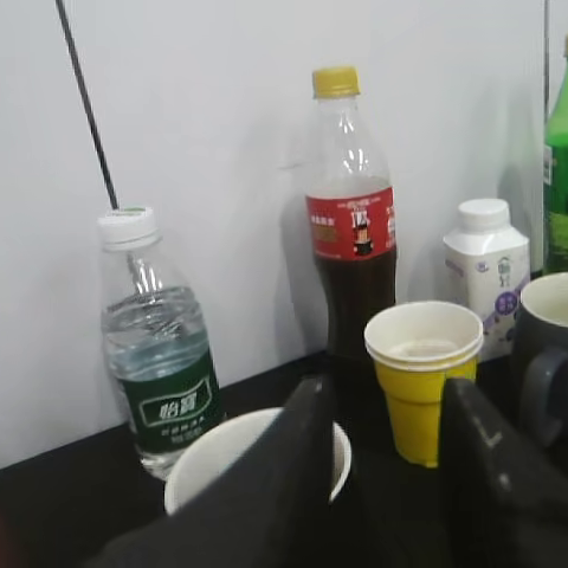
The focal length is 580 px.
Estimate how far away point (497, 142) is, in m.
0.552
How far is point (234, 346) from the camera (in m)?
0.470
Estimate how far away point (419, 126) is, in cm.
50.4
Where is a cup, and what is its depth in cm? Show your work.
Pixel: (421, 343)
Opposite edges: (399, 452), (431, 302)
Size in pixels = √((431 − 399)² + (452 − 302)²) = 153 px
Real size ≈ 9.9 cm
Depth = focal length × real size / size in pixels = 580 × 9.9 / 153 = 37.5 cm
